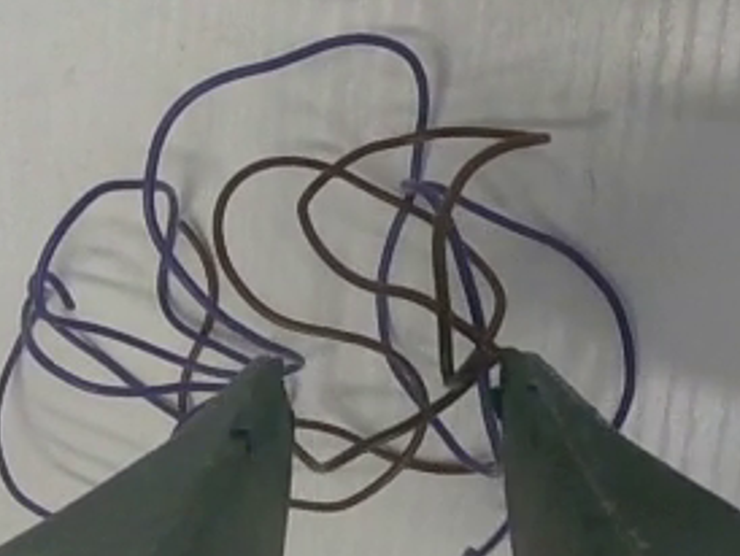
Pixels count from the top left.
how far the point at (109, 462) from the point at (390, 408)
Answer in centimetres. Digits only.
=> 7.6
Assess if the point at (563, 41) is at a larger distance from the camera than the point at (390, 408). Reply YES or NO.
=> NO
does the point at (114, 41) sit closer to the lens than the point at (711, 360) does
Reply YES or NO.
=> NO
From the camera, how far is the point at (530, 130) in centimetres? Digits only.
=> 19.5
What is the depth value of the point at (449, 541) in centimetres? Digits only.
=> 22.1
